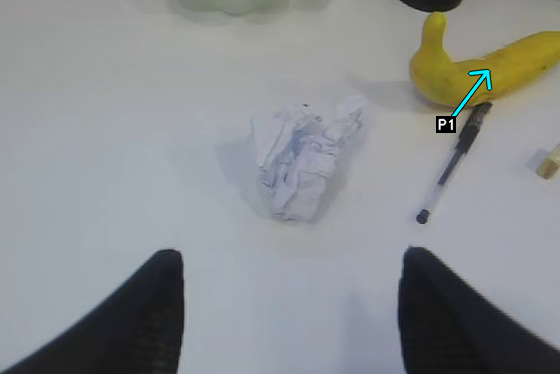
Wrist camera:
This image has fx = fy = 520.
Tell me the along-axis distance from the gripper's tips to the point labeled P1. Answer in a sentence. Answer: Looking down the gripper's axis, the fingertips are behind the point labeled P1 by 0.358 metres.
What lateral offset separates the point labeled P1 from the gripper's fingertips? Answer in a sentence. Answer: The left/right gap between the gripper fingers and the point labeled P1 measures 0.178 metres to the right.
